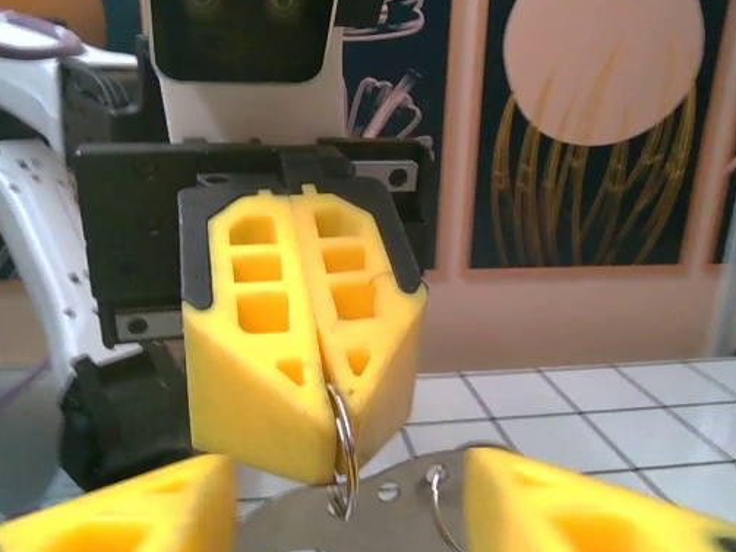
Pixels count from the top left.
nearer of the point at (700, 129) and the point at (328, 360): point at (328, 360)
depth to the point at (54, 110) (meters): 0.30
measured depth of the point at (691, 232) (meters): 0.81
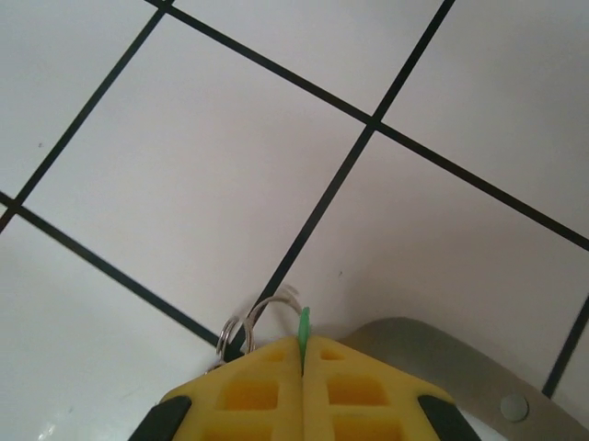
depth to the point at (373, 16) (meters): 0.15
measured depth of the point at (218, 143) (meters): 0.14
